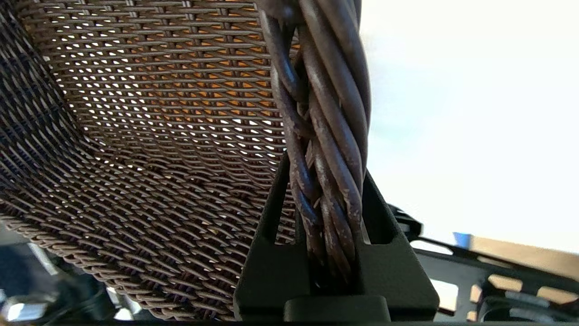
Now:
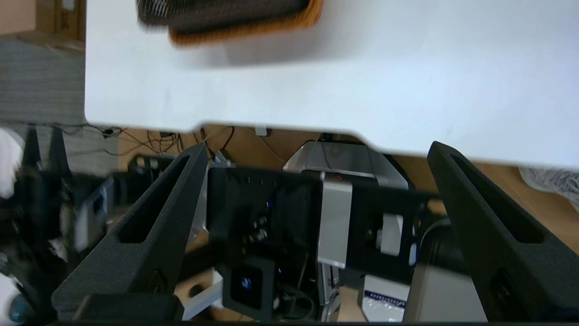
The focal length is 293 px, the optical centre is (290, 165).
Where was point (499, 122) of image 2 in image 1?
out of view
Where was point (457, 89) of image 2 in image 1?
[541, 167]
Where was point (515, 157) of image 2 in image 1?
out of view
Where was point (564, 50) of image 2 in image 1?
out of view
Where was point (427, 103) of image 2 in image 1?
[496, 181]
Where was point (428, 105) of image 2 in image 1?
[497, 182]
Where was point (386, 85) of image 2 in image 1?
[440, 154]
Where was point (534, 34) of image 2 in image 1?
out of view
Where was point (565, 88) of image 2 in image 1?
out of view
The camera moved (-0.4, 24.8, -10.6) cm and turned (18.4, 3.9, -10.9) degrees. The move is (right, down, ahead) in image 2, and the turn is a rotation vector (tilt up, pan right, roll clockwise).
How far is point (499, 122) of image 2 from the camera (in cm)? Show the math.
In image 1: out of view, so can't triangulate
Depth: about 37.9 cm
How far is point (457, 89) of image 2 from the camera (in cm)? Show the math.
In image 1: (541, 167)
Lens distortion: small
Without the rotation = (541, 167) rotated by (-18.4, -3.9, 10.9) degrees = (513, 310)
Shift in y = 310 - 89 = 221 px
Pixels from centre = 310 - 165 = 145 px
Depth = (focal length * move down - pixels from centre * move ahead) / shift = (293 * 24.8 - 145 * (-10.6)) / 221 = (7266.4 - (-1537)) / 221 = 8803.4 / 221 = 39.8 cm
